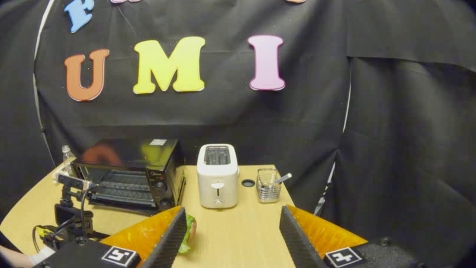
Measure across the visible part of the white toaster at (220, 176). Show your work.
True size ≈ 12.0 cm
Edges: (198, 176), (238, 176)
Size in the image = 238 - 198 = 40 px
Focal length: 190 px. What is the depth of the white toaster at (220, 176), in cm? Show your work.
Distance from the camera = focal length * true size / size in the image = 190 * 12.0 / 40 = 57.0 cm
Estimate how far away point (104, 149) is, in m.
0.583
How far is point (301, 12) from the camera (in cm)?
72.4
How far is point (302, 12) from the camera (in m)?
0.721
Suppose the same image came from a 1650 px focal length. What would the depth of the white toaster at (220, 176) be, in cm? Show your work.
Distance from the camera = focal length * true size / size in the image = 1650 * 12.0 / 40 = 495.0 cm
